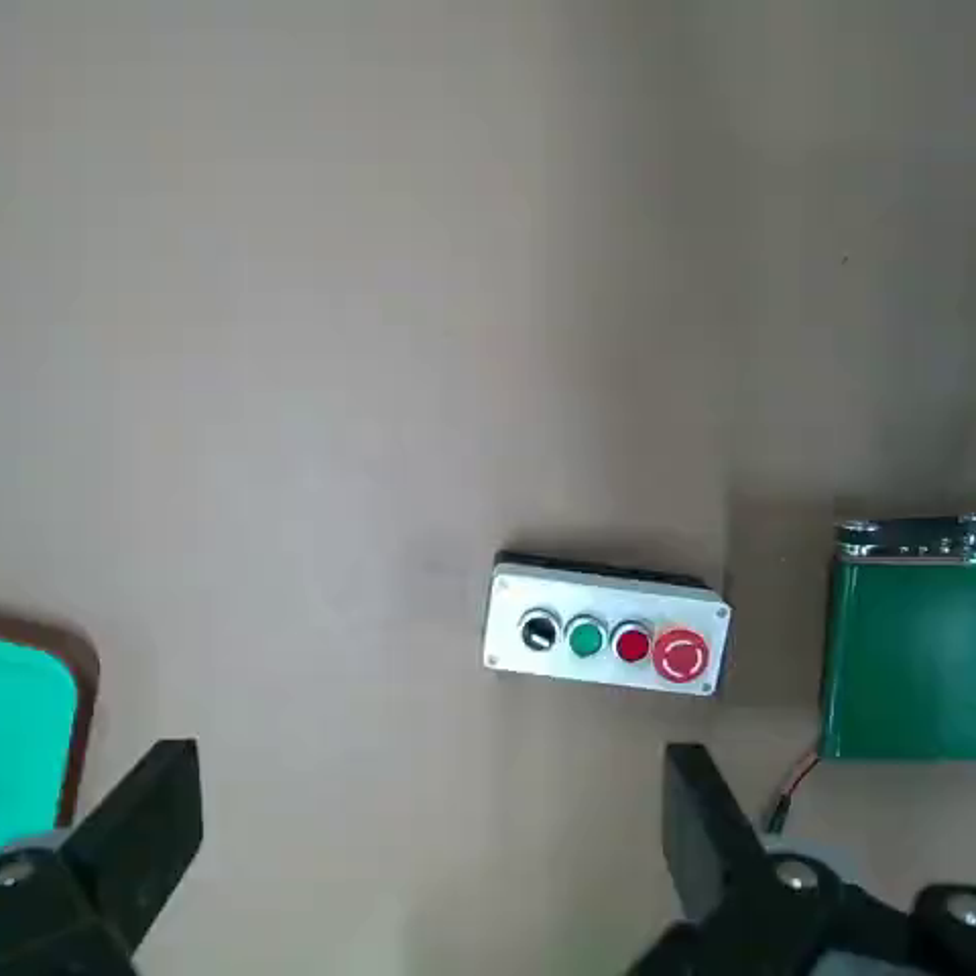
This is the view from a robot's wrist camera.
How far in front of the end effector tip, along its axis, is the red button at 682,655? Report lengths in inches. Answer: 15.1 inches
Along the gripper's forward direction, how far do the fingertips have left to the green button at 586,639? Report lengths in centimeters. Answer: 39.0 centimeters
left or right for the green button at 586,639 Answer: right
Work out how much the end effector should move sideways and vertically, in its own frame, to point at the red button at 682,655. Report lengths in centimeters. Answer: 14.3 centimeters right and 10.7 centimeters down
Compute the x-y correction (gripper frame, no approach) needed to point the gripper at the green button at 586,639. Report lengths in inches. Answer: 3.0 inches right and 3.8 inches down
